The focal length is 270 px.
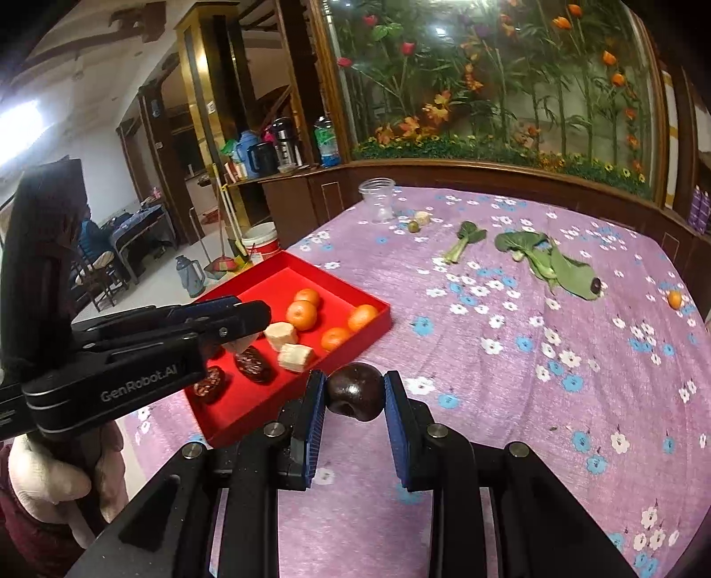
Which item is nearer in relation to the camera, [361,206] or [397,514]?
[397,514]

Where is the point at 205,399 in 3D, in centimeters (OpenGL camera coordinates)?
(-15.7, -9.9, -25.2)

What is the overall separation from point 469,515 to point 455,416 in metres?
0.190

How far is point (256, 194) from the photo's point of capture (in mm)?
2072

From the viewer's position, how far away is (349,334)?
28.9cm

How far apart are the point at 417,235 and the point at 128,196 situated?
5.149 metres

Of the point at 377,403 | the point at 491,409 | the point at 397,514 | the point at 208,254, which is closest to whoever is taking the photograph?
the point at 377,403

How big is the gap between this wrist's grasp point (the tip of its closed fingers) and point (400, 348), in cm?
17.0

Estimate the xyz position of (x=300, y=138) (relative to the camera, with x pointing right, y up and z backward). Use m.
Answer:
(-0.337, 1.114, -1.542)

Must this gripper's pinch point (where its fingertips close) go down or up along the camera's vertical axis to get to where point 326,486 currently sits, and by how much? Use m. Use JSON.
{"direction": "down", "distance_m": 0.108}

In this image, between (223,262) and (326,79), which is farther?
(223,262)

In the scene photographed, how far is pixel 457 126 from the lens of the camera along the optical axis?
42.02 inches

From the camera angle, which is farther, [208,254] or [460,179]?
[208,254]

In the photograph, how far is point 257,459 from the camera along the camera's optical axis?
0.208 ft

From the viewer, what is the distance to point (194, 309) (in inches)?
6.17

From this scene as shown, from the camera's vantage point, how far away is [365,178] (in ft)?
4.759

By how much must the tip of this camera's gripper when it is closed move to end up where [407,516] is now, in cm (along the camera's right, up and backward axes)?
(4.0, -11.8, -2.6)

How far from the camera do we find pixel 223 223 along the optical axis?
212.6 centimetres

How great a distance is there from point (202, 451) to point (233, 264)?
2399mm

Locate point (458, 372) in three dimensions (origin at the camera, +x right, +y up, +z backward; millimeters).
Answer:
(106, -65, -251)

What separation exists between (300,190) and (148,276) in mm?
2561

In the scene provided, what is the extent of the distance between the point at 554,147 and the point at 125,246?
4.227 metres

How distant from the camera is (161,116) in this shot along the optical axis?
2.251 meters

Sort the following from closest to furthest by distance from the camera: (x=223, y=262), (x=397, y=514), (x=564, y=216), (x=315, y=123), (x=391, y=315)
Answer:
1. (x=397, y=514)
2. (x=391, y=315)
3. (x=564, y=216)
4. (x=315, y=123)
5. (x=223, y=262)

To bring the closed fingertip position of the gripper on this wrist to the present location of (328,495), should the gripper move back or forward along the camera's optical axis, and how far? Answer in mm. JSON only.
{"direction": "forward", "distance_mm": 48}

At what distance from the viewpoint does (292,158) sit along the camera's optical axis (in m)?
1.676

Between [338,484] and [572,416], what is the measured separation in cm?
22.1
